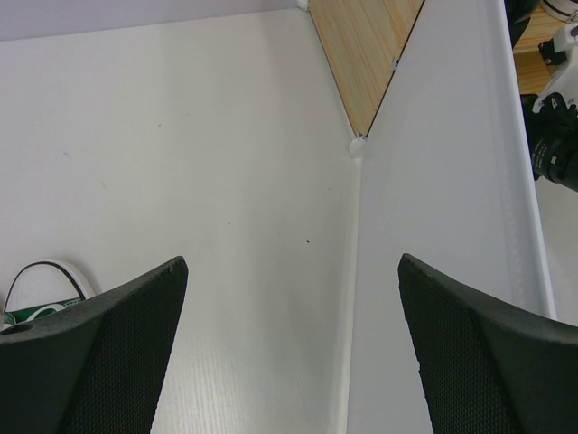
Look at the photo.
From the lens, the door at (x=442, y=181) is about 21.8 centimeters away.
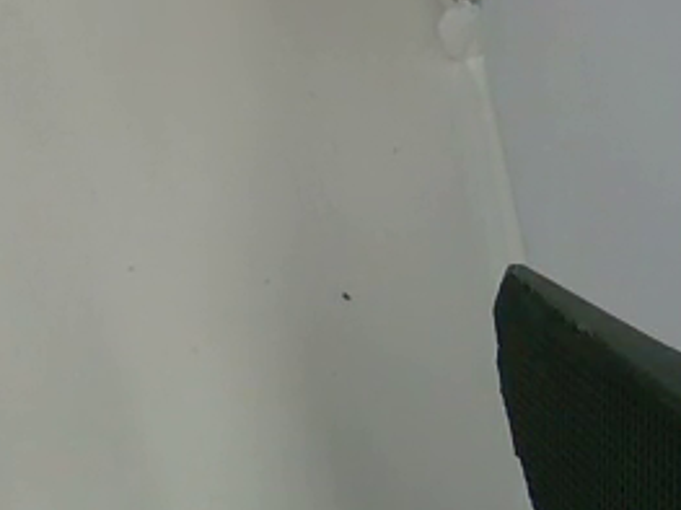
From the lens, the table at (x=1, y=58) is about 54.4 centimeters away.
